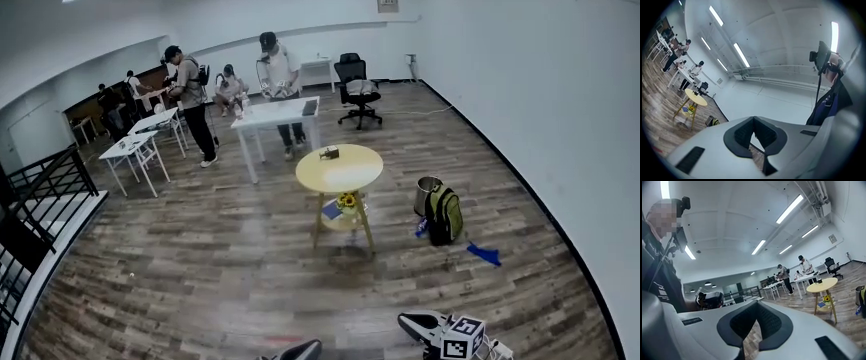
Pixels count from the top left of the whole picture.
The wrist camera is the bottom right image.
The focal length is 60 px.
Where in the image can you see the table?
(824, 285)

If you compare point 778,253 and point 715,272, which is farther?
point 778,253

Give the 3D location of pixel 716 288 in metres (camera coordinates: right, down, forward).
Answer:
(-4.868, 2.440, 7.501)

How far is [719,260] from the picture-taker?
4.071m

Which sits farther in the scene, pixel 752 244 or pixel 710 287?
pixel 710 287

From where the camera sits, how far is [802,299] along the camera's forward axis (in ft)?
6.500

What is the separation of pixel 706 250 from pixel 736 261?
2.291 meters

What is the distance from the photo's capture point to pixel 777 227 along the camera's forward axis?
3.128m

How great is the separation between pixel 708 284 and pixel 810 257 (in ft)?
30.007

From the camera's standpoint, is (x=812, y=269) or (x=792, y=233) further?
(x=792, y=233)

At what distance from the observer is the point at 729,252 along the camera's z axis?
4.479 m

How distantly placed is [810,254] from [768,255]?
12.808ft

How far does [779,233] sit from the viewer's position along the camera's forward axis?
3.287 m

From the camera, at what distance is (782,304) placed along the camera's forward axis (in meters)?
2.454

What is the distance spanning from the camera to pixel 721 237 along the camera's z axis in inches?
119.71

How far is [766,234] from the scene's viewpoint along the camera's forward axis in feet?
11.901

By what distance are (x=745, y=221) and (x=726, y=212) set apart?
3.174ft

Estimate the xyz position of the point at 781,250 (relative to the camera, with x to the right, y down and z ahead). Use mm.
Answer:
(2727, -2020, 5798)
